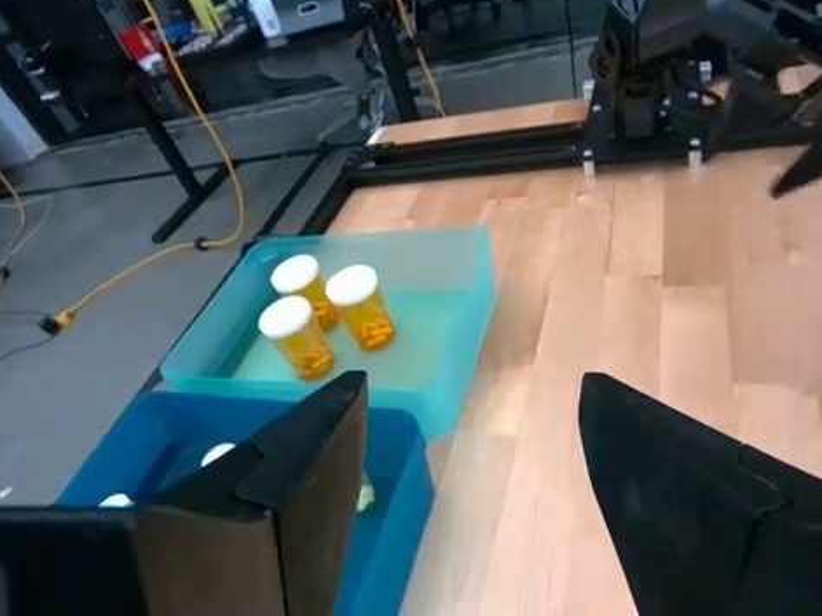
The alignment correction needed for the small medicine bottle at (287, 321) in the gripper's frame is 4.9 inches to the left and 4.6 inches down.
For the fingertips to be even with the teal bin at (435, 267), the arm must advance 16.5 inches.
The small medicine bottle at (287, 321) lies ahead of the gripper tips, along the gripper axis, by 13.5 inches.
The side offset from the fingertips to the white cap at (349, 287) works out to 2.9 inches to the left.
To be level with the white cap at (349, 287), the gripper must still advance 14.3 inches.
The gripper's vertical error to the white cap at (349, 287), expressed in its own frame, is 3.7 inches down.
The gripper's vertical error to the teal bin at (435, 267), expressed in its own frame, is 3.6 inches down.
